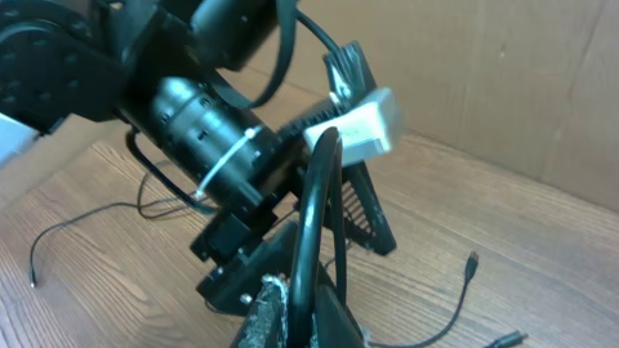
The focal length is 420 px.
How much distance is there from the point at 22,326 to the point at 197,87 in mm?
707

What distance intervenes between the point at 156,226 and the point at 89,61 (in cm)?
65.0

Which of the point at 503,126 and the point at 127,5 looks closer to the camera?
the point at 127,5

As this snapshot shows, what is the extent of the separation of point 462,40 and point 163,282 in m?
0.620

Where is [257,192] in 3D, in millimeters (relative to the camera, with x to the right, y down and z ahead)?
(-26, 9, 211)

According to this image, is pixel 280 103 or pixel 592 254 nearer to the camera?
pixel 592 254

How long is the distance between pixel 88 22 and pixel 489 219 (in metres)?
0.641

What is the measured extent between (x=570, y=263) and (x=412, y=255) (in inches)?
8.78

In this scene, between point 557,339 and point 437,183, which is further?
point 437,183

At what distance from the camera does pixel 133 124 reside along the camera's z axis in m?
0.249

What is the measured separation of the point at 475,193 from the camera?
711 millimetres

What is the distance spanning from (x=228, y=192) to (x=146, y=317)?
543 mm

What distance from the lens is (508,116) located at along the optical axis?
0.655 meters

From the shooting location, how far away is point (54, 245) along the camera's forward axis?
0.816 m

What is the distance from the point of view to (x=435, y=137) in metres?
0.800

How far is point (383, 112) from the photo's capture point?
202 mm

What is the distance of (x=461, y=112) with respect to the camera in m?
0.715

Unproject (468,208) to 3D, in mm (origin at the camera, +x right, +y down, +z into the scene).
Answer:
(263, 56, 695)

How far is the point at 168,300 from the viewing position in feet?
2.272

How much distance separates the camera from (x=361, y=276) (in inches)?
25.84

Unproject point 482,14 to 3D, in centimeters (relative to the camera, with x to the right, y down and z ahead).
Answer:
(24.0, -22.1, 56.6)

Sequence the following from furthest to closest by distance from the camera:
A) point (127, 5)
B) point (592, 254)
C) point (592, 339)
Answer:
1. point (592, 254)
2. point (592, 339)
3. point (127, 5)

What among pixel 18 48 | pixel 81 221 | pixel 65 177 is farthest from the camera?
pixel 65 177
